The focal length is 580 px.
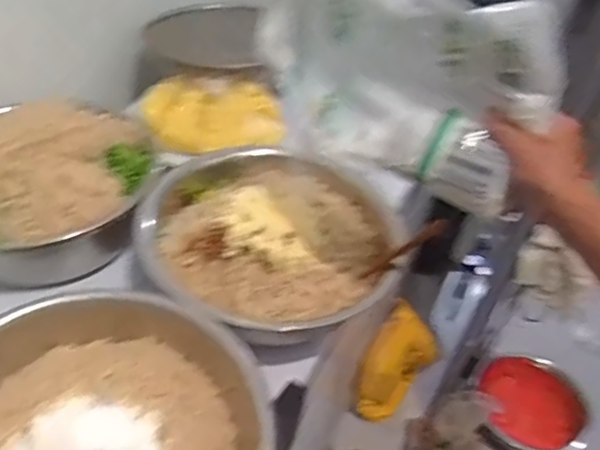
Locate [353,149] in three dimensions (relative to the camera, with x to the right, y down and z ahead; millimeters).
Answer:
(59, -85, 667)

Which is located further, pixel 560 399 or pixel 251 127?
pixel 560 399

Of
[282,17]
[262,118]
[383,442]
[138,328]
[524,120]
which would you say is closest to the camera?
[524,120]

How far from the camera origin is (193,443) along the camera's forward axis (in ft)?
2.086

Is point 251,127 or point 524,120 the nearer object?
point 524,120

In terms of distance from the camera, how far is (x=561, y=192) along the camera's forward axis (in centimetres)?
56.2

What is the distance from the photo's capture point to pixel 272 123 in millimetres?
1174

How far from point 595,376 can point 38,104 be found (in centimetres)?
162.4

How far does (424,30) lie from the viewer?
55.8 centimetres

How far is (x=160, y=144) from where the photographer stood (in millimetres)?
1182

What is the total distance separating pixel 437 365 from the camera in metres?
1.677

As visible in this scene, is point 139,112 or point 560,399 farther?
point 560,399

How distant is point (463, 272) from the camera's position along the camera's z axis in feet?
7.034

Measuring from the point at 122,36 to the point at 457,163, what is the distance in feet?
4.104

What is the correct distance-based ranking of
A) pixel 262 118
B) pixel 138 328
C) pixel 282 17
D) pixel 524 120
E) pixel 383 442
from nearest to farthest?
pixel 524 120, pixel 282 17, pixel 138 328, pixel 262 118, pixel 383 442

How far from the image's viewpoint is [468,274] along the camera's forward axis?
2149 millimetres

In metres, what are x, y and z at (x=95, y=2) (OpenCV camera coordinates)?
(-0.530, -0.570, 1.485)

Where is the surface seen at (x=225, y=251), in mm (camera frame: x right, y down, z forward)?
(-107, 38, 807)

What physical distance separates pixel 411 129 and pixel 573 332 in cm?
133.2

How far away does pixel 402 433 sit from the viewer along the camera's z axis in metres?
1.622

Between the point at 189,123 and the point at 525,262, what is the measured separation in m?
0.757

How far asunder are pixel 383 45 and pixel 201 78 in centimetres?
64.9

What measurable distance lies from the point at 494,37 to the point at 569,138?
120 millimetres
